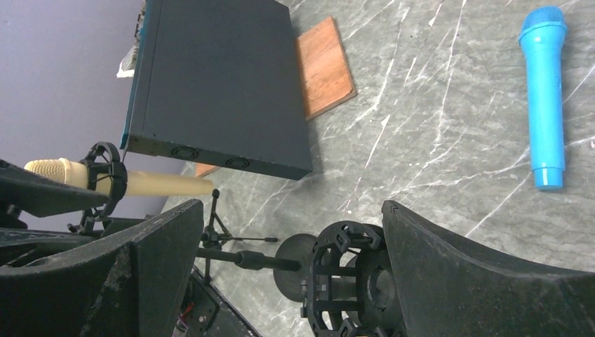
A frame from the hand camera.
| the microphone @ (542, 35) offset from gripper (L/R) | Right 30 cm |
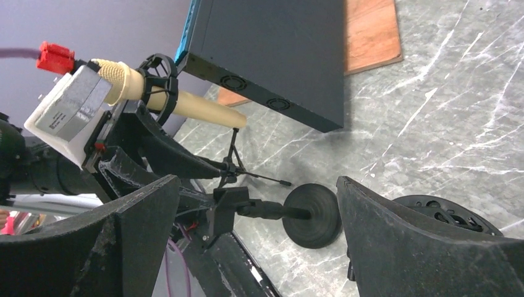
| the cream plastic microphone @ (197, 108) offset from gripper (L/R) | Left 9 cm |
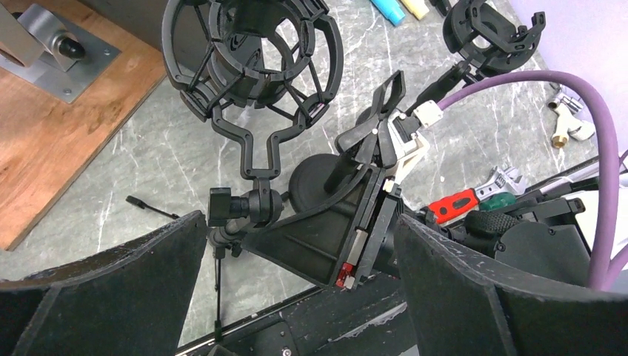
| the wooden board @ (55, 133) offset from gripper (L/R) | Left 31 cm |
